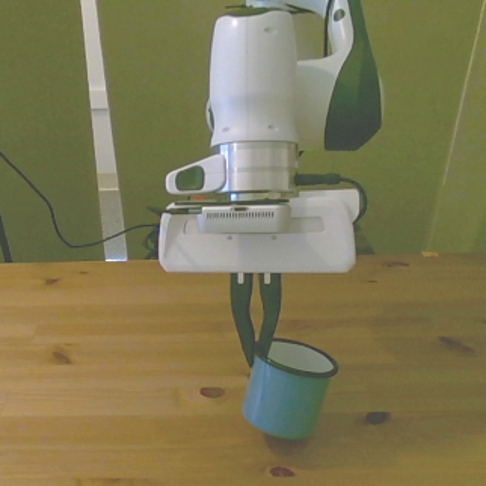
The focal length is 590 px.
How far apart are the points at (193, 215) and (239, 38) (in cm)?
17.0
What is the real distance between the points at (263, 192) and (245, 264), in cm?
7.4
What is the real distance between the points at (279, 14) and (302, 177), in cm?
15.1
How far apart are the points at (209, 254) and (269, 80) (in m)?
0.175
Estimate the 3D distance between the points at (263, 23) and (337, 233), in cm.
20.4
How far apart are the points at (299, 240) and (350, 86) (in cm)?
17.0
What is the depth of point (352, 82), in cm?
60.2
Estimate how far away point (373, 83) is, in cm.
60.6
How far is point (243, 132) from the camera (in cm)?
55.6
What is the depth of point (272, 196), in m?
0.579
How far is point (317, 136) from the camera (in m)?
0.634
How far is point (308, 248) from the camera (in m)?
0.577
